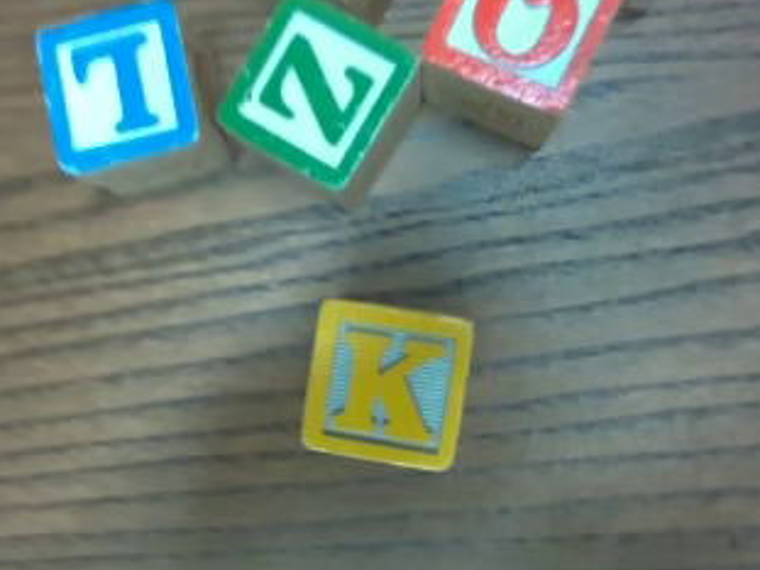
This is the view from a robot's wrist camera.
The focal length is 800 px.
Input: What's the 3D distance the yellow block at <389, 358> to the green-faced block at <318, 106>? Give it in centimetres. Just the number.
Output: 5.0
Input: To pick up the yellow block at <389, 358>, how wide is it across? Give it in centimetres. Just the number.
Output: 2.9
